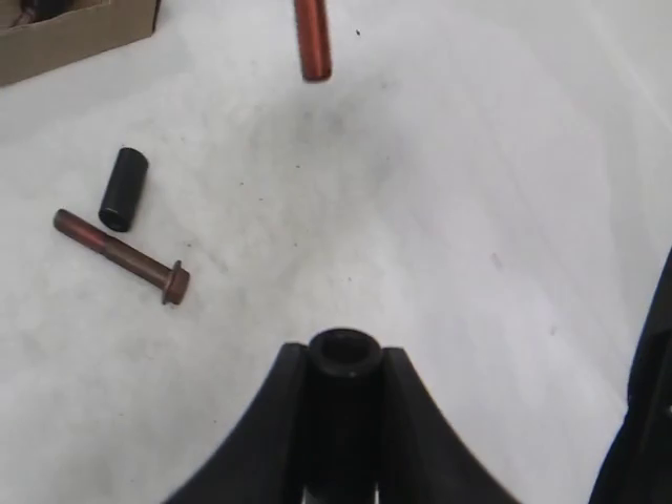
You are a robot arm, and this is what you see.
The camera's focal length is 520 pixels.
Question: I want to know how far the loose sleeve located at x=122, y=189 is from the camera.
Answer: 0.257 m

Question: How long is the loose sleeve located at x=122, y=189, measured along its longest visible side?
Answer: 0.044 m

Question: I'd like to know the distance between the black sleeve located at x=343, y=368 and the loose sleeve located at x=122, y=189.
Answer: 0.195 m

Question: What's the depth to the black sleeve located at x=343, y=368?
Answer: 0.100 m

